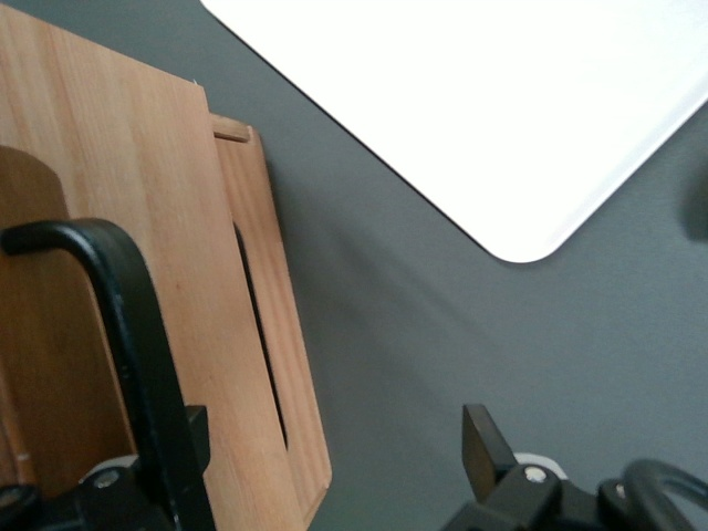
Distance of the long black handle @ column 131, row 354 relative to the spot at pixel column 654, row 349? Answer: 0.357 metres
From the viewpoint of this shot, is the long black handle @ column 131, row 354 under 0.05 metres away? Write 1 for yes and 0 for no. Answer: 0
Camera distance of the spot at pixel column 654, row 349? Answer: 0.321 metres
